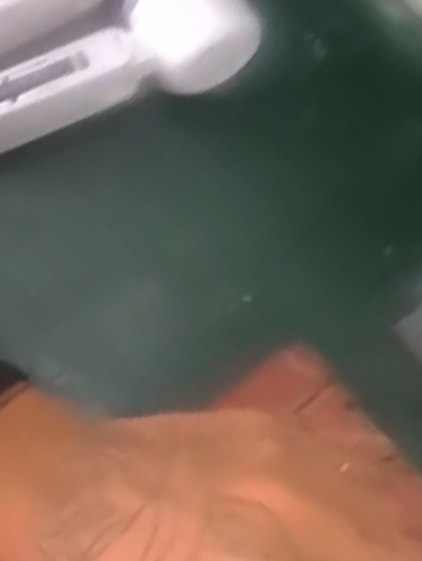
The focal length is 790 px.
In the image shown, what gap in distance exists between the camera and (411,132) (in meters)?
0.435

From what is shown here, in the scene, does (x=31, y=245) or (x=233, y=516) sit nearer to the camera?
(x=233, y=516)

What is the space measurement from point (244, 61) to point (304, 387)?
6.89 inches

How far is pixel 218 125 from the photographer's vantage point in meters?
0.425

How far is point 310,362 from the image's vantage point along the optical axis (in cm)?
35.1

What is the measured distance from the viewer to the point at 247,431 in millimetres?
284

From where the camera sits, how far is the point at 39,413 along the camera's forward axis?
0.288 metres

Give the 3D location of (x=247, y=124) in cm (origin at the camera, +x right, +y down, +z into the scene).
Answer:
(2.0, -8.5, 42.6)

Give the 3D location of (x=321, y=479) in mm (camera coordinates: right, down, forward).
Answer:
(37, 66, 277)

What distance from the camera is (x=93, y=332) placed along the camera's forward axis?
0.396 metres

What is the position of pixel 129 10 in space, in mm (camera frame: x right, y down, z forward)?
(-41, -137, 390)

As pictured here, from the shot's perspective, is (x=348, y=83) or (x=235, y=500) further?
(x=348, y=83)

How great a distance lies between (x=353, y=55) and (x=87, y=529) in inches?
11.57

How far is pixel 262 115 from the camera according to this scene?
427 mm

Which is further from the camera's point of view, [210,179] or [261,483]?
[210,179]

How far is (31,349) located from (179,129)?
13.9cm

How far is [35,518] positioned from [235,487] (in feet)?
0.218

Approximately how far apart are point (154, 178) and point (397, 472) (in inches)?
7.35

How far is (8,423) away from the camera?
0.925 ft

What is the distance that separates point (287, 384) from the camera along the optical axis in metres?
0.345

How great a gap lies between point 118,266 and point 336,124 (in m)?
0.143
